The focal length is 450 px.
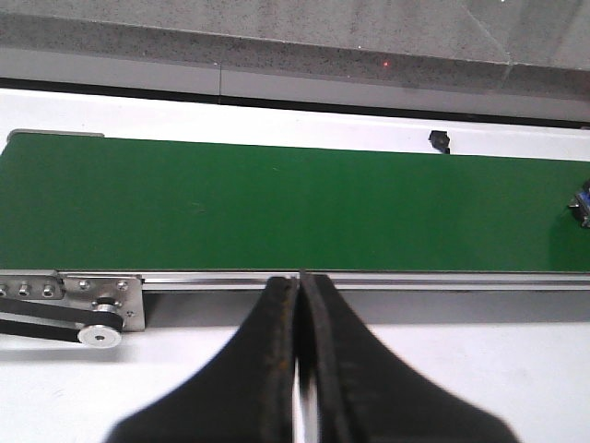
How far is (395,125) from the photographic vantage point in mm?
625

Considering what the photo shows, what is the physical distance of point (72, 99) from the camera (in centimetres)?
56.3

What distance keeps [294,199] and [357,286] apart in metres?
0.09

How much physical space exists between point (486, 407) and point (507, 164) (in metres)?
0.24

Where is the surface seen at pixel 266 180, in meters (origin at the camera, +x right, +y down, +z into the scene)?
(-0.025, -0.018, 0.399)

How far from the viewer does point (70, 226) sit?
1.088 ft

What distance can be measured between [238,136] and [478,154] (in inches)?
12.46

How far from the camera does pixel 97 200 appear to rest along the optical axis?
1.162ft

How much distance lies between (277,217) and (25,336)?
0.20 m

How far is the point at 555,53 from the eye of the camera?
2.115ft

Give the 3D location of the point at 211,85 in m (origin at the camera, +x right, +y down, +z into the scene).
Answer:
(-0.110, -0.151, 0.592)

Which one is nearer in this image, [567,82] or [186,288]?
[186,288]

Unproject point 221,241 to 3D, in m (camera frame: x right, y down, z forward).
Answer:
(-0.056, 0.030, 0.341)

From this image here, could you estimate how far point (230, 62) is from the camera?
1.832 feet

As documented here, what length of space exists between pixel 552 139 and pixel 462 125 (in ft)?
0.43

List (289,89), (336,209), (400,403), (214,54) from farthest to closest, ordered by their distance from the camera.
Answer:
(289,89)
(214,54)
(336,209)
(400,403)

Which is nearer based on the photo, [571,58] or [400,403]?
[400,403]

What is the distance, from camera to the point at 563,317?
422mm

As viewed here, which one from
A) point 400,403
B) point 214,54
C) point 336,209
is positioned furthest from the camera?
point 214,54

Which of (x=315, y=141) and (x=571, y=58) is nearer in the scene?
(x=315, y=141)

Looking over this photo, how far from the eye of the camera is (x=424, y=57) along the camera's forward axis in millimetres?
575

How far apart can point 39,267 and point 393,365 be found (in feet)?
0.97

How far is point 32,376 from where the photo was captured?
318 millimetres
